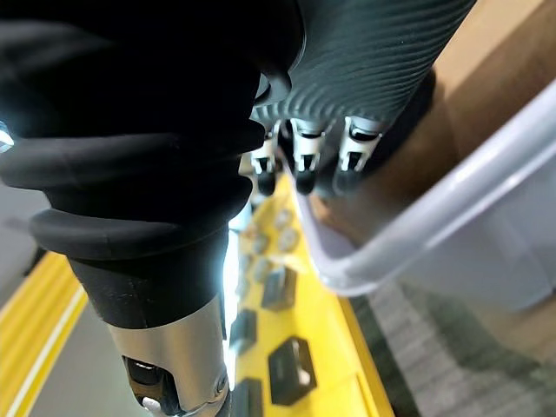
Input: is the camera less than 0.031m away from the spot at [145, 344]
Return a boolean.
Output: False
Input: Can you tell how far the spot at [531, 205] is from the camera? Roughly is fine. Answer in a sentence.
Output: From where the picture was taken, the spot at [531, 205] is about 0.24m away.
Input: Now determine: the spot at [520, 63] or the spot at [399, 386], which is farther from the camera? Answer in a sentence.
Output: Between the spot at [520, 63] and the spot at [399, 386], the object deeper in the scene is the spot at [399, 386].
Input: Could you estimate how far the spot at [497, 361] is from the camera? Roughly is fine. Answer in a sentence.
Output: As far as I can tell, the spot at [497, 361] is 0.48m from the camera.
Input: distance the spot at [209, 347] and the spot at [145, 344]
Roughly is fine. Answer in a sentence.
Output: Going straight from the spot at [209, 347] to the spot at [145, 344] covers 0.02m.
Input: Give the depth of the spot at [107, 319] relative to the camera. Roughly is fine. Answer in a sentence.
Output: Seen from the camera, the spot at [107, 319] lies at a depth of 0.07m.
